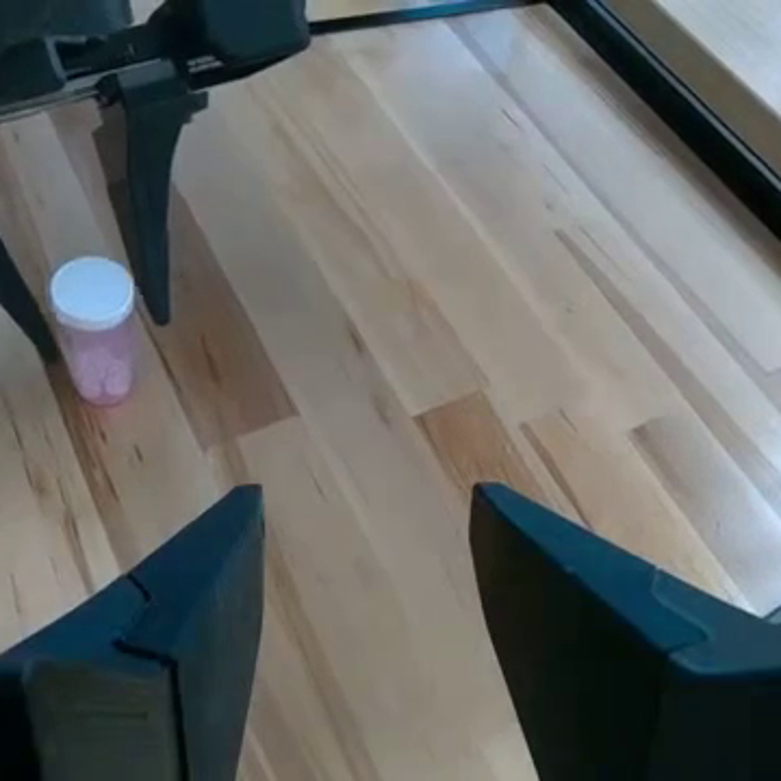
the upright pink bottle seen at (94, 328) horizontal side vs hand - left
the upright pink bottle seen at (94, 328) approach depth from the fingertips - 13 centimeters
